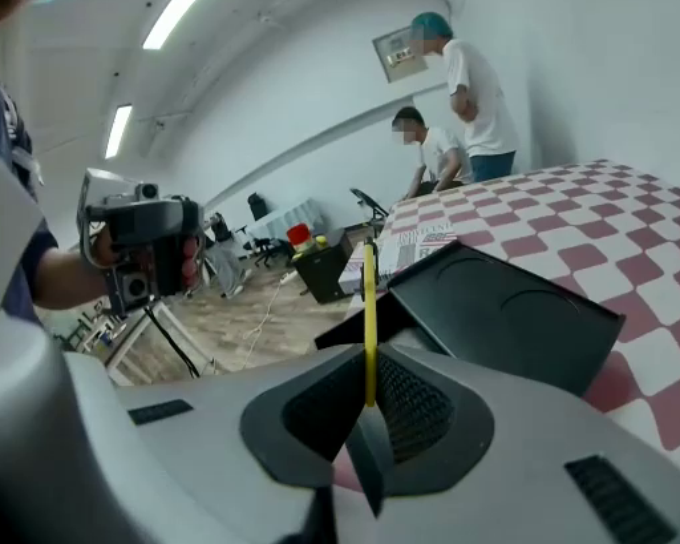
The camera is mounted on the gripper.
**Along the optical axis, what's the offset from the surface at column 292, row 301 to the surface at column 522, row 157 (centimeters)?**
-117

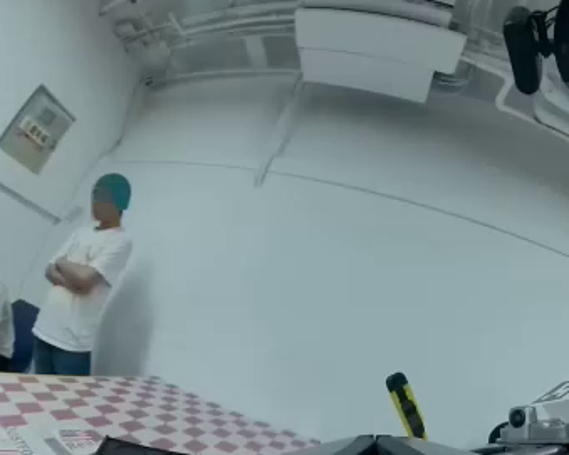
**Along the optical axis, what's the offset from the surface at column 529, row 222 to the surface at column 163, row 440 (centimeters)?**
-45

